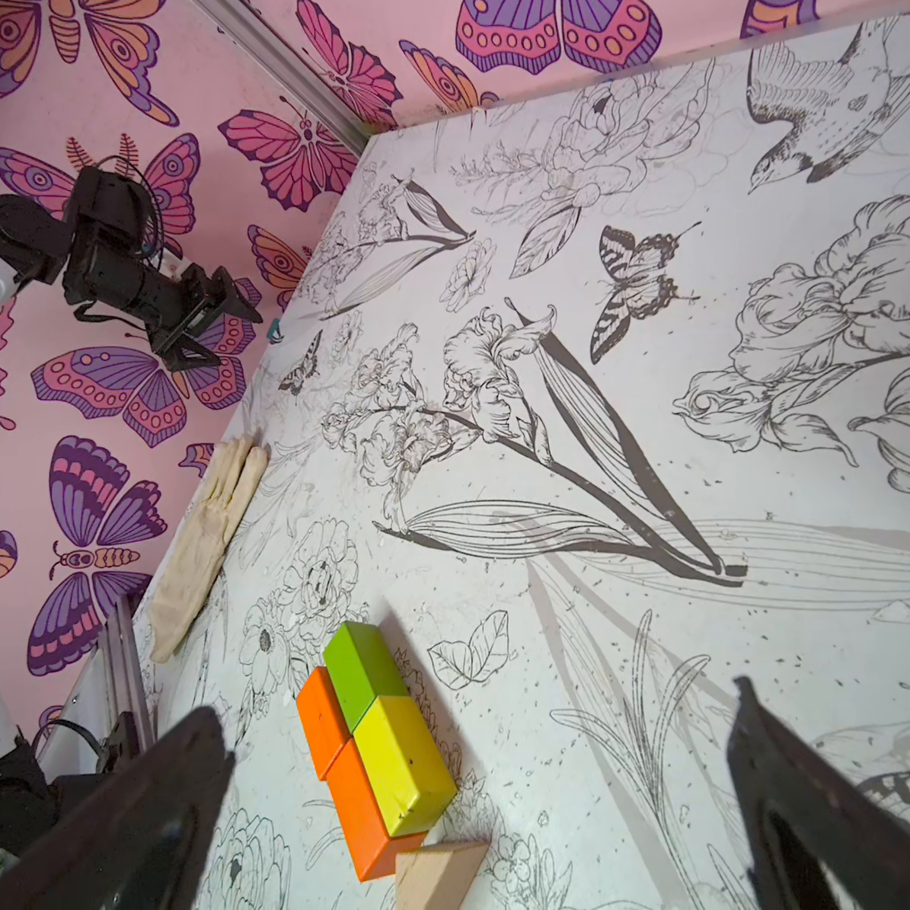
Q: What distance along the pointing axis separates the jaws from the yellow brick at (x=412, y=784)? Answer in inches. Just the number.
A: 4.1
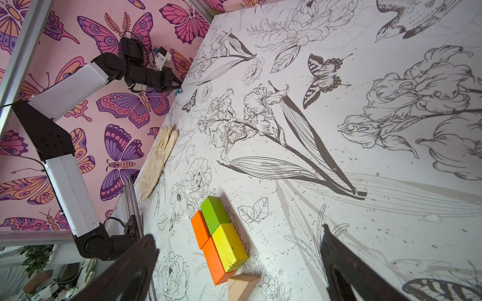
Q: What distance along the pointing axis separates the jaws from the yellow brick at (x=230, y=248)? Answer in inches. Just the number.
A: 4.3
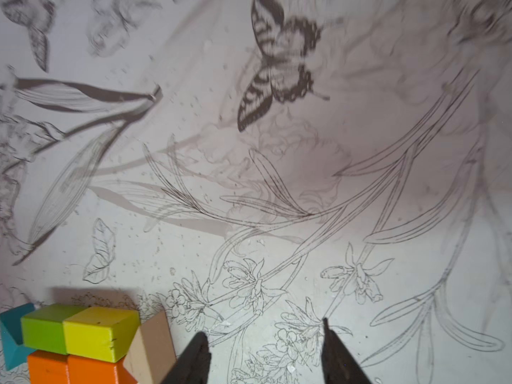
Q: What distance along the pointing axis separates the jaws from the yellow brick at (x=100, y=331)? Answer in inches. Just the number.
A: 2.9
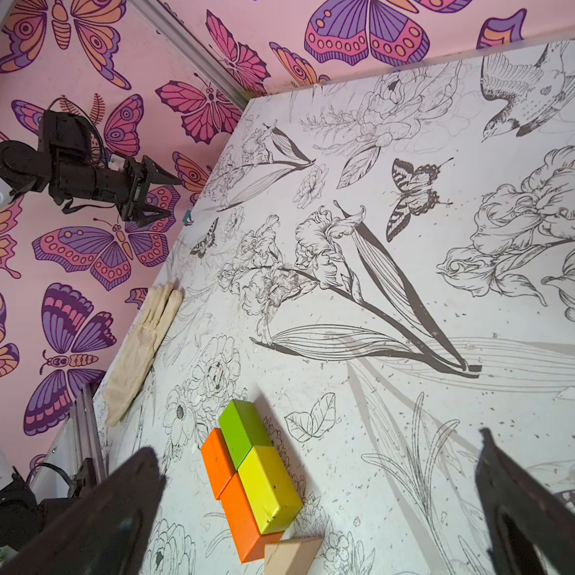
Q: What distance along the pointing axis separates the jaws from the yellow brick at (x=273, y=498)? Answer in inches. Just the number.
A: 4.2
